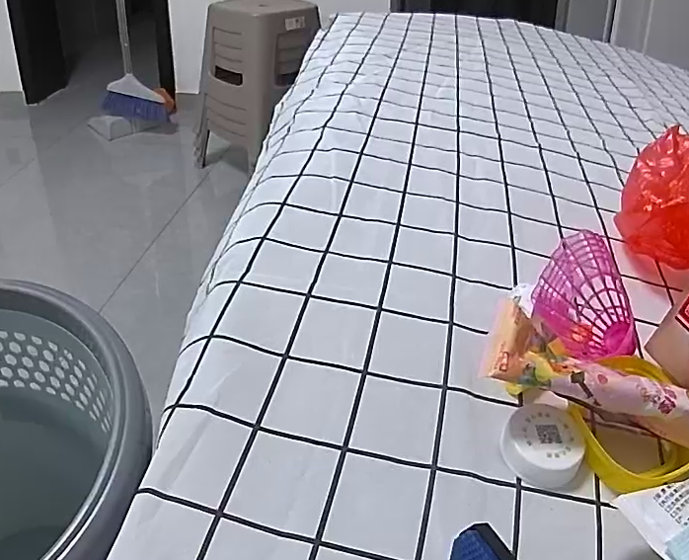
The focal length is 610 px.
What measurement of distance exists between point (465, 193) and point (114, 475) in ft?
1.050

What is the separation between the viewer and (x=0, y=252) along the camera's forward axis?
1618 mm

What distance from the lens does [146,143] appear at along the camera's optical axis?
2257 millimetres

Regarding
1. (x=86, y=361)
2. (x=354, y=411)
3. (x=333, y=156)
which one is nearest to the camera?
(x=354, y=411)

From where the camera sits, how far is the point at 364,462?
0.245 m

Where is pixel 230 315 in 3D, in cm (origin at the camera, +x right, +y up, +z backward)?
(-5.9, -1.8, -31.0)

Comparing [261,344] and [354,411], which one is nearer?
[354,411]

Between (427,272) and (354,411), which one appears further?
(427,272)

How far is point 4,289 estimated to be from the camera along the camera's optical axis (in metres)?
0.345

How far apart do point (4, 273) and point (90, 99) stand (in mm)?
1459

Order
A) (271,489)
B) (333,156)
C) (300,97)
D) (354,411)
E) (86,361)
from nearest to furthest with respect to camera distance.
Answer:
(271,489) < (354,411) < (86,361) < (333,156) < (300,97)

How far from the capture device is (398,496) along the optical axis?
0.766 feet

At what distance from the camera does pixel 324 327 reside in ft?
1.021

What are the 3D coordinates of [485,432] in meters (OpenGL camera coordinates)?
(0.066, -0.066, -0.265)

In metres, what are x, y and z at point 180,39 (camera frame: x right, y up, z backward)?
(-0.648, 1.044, -2.378)

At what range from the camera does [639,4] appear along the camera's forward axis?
196.6cm

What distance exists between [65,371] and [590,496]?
0.322 meters

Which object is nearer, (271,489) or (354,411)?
(271,489)

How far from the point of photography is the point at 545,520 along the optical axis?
0.752 feet

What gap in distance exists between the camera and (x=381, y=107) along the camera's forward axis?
0.584 metres

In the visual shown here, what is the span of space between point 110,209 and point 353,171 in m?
1.582

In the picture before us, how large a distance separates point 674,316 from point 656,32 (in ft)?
6.843

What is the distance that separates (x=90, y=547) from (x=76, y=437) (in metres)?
0.200
